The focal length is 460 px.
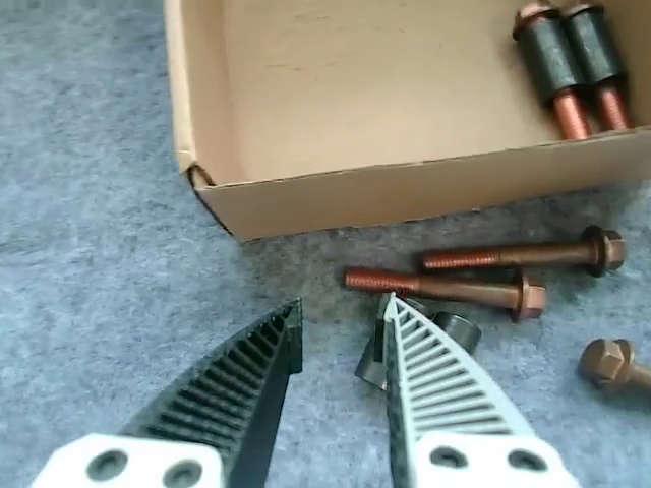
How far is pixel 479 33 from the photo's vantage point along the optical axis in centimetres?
21.3

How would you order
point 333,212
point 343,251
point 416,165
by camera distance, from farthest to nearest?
point 343,251 → point 333,212 → point 416,165

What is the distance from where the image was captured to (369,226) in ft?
0.625

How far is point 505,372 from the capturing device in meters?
0.170

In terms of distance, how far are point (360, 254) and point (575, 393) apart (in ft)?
0.305

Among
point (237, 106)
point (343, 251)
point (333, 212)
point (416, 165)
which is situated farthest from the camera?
point (237, 106)

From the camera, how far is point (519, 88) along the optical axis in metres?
0.205

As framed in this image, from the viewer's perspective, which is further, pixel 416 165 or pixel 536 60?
pixel 536 60

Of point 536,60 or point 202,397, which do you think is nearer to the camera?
point 202,397

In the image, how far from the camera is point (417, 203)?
16.8cm

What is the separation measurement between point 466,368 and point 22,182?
20.7 cm

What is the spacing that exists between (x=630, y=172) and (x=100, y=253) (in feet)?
0.695

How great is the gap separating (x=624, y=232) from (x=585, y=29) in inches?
3.46

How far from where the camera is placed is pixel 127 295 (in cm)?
18.8

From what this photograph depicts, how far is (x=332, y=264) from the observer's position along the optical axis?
18.7 centimetres

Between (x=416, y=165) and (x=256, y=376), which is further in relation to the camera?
(x=416, y=165)

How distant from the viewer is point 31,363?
0.182m

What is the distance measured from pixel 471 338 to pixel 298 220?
7.4cm

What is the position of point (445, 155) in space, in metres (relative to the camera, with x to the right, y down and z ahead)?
(0.052, -0.038, 0.199)

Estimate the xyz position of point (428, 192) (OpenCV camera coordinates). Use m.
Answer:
(0.036, -0.017, 0.159)

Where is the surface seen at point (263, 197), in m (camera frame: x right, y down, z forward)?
(-0.019, -0.014, 0.142)

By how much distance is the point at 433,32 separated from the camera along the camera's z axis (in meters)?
0.215

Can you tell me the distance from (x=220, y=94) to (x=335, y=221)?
0.070 metres
